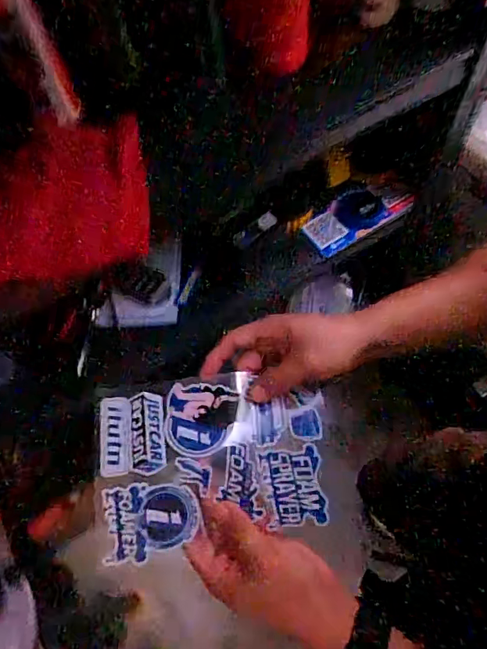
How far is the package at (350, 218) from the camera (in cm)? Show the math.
Edges: (315, 249), (409, 193)
Actual size ≈ 19.2 cm
Size in the image = sqrt((409 - 315)^2 + (249 - 193)^2) = 109 px
Focal length ≈ 460 px
Depth = focal length * actual size / size in the image = 460 * 19.2 / 109 = 81.0 cm
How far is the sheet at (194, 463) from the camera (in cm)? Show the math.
Edges: (97, 470), (319, 468)
Actual size ≈ 19.1 cm
Size in the image = sqrt((319 - 97)^2 + (470 - 468)^2) = 222 px
Depth = focal length * actual size / size in the image = 460 * 19.1 / 222 = 39.6 cm
